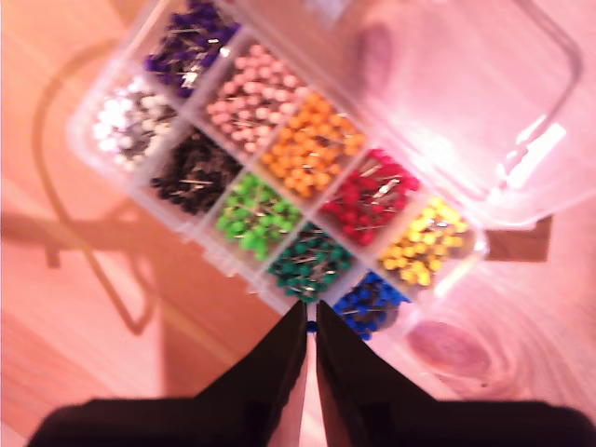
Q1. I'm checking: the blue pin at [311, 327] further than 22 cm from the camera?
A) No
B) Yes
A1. A

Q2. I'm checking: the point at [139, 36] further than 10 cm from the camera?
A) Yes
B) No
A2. A

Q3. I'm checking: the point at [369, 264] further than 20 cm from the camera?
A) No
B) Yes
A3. A

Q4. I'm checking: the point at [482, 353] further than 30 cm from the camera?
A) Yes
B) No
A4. B

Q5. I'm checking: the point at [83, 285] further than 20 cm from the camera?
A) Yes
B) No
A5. B

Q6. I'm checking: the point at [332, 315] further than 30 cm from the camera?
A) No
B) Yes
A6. A

